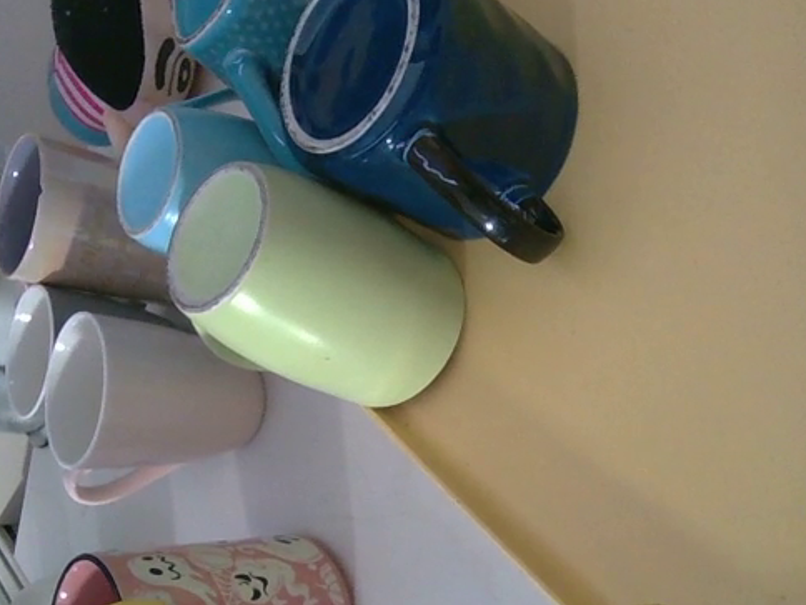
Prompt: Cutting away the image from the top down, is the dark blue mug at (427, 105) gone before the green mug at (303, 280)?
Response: Yes

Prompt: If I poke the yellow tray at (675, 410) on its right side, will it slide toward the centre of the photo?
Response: Yes

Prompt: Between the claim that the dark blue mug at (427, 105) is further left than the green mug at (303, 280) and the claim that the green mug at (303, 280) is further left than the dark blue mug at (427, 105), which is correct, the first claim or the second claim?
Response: The second claim

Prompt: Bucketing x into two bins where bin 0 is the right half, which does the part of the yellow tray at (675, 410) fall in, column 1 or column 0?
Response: Column 0

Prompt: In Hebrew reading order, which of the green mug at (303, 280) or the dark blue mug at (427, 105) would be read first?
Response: The dark blue mug

